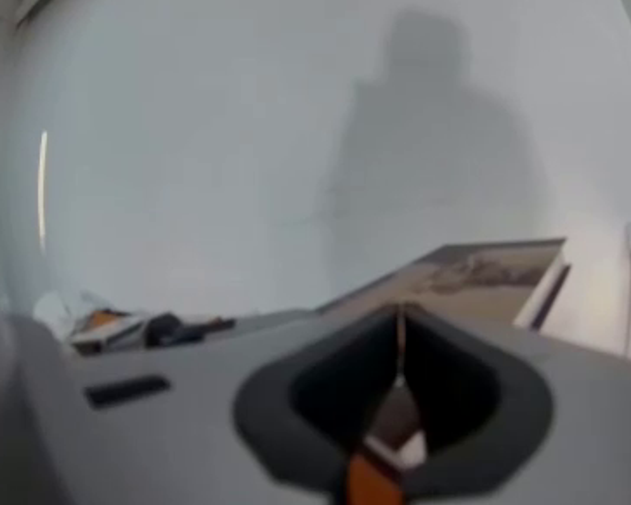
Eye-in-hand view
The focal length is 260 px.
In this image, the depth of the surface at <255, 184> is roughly 715 mm.
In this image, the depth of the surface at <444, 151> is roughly 539 mm.
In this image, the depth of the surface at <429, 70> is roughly 509 mm.
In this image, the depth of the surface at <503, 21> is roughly 403 mm.
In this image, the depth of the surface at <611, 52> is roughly 290 mm.
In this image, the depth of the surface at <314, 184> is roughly 660 mm.
